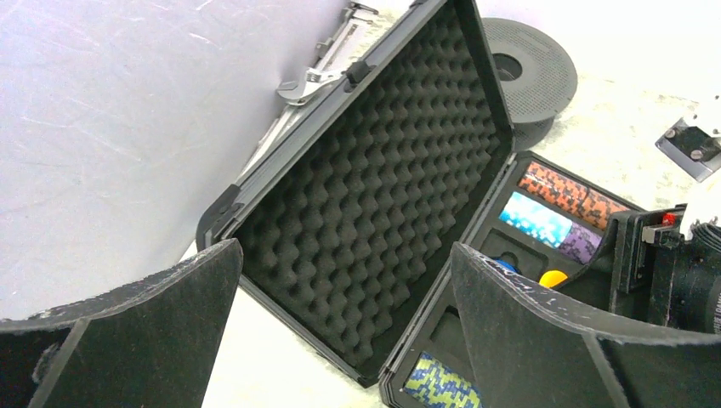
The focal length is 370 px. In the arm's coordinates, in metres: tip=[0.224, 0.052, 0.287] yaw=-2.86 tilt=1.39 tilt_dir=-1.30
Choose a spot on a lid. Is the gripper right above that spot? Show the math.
Lid: pixel (346, 212)
Going straight down, the gripper lands at: (342, 333)
Gap right in the picture ≈ 0.000 m
Gap up in the picture ≈ 0.087 m
Picture right, in the arm's axes = (cos(yaw), sin(yaw)) = (cos(-2.86), sin(-2.86)) = (-0.961, -0.278)
Picture up, in the arm's axes = (-sin(yaw), cos(yaw)) = (0.278, -0.961)
Move = gap right × picture right + gap up × picture up = 0.000 × (-0.961, -0.278) + 0.087 × (0.278, -0.961) = (0.024, -0.084) m
Goal = tip + move = (0.224, 0.052) + (0.024, -0.084) = (0.248, -0.032) m
Length of the move = √(0.024² + (-0.084)²) = 0.087 m
Lined up (within 0.02 m)? 0.087 ≥ 0.02, so no
